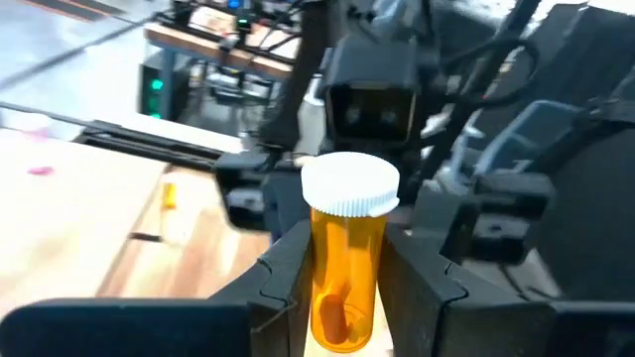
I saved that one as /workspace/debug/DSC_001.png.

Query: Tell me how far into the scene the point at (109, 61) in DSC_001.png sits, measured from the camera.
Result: 111.9 inches.
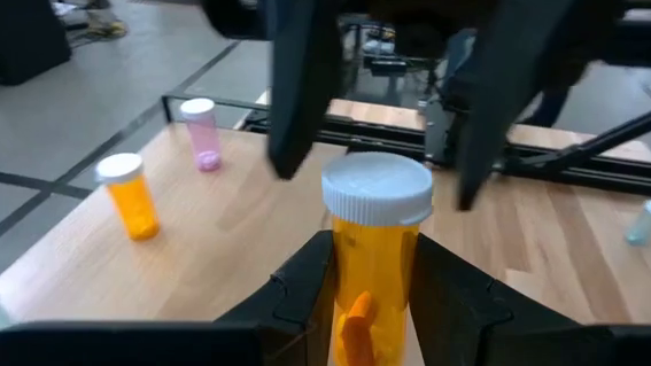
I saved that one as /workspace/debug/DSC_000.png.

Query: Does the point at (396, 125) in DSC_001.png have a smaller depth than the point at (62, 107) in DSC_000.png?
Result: Yes.
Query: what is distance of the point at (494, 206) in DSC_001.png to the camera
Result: 7.0 inches.
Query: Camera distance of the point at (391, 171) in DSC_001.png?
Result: 3.8 inches.
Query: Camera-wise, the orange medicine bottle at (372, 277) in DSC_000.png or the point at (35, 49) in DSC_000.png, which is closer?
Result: The orange medicine bottle at (372, 277) in DSC_000.png.
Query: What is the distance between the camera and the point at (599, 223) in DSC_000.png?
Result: 20.1 inches.
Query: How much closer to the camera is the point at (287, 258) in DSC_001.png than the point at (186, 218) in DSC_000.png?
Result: 8.8 inches.
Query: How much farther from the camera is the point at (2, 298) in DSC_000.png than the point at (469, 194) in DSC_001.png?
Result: 2.2 inches.
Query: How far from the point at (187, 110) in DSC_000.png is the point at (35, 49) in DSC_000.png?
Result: 123.5 inches.
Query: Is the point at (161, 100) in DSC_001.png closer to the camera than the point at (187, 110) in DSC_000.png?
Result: No.
